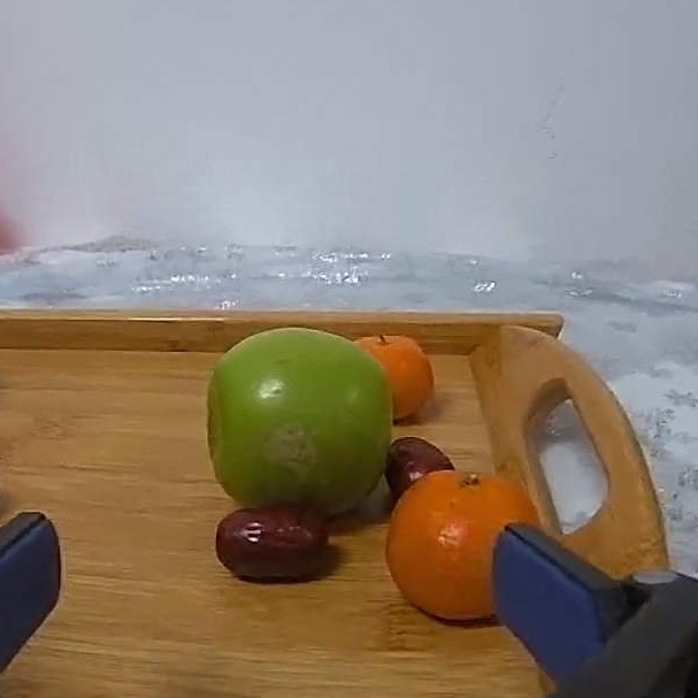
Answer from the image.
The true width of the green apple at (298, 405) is 5 cm.
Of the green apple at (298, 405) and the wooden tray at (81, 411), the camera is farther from the wooden tray.
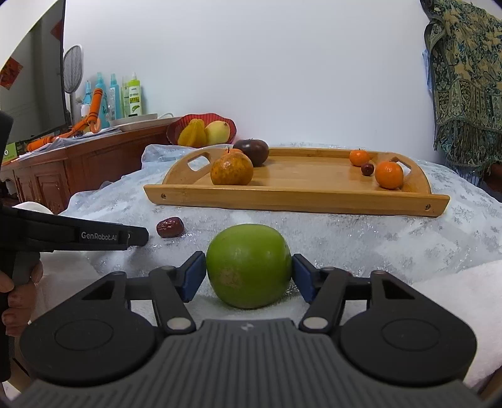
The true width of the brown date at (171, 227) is 2 cm.
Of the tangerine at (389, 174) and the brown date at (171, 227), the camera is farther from the tangerine.
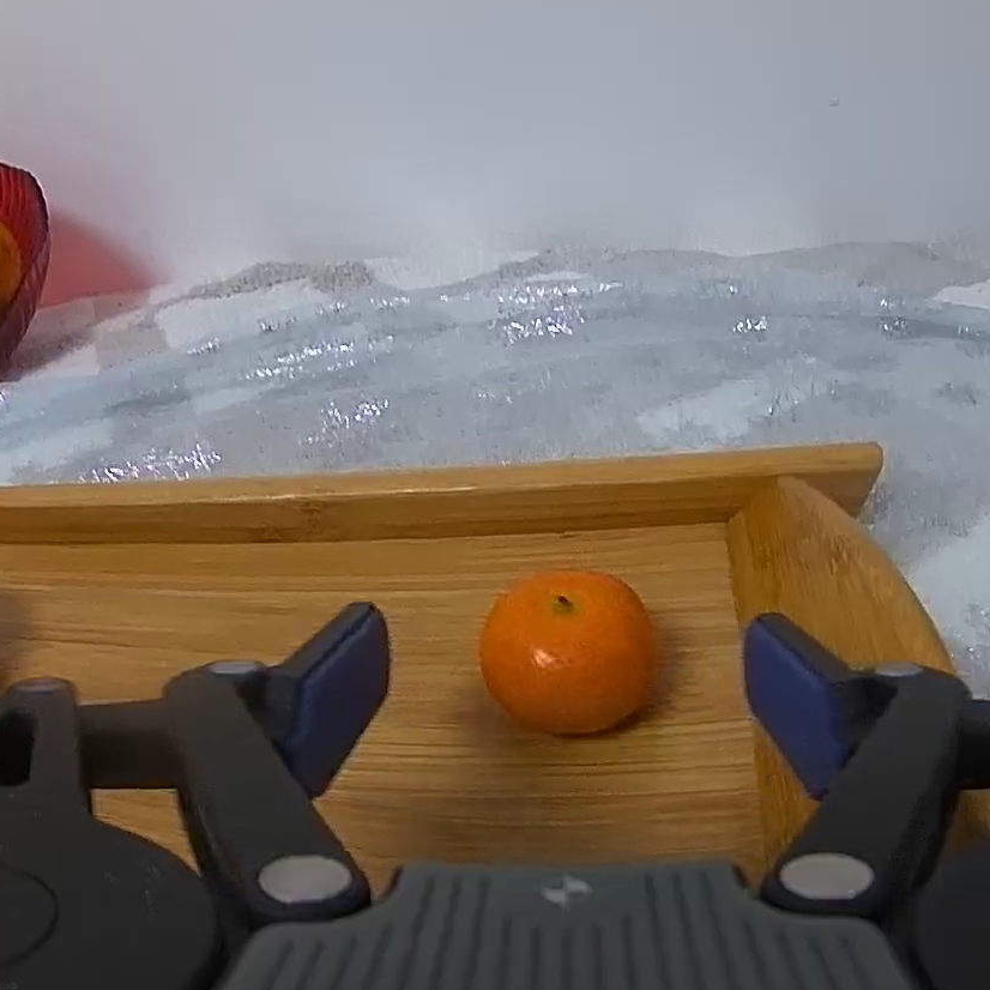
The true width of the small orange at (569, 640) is 4 cm.
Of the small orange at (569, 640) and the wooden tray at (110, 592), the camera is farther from the wooden tray.
